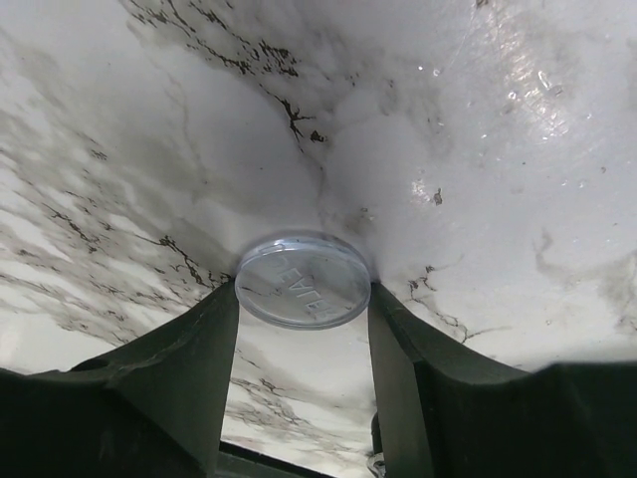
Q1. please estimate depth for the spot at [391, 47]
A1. 86 millimeters.

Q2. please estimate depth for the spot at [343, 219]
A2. 124 millimeters.

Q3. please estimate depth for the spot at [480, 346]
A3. 178 millimeters.

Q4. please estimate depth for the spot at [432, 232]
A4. 127 millimeters.

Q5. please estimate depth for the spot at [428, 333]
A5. 94 millimeters.

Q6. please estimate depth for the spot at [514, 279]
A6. 142 millimeters.

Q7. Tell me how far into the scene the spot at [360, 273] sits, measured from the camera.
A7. 140 millimeters.

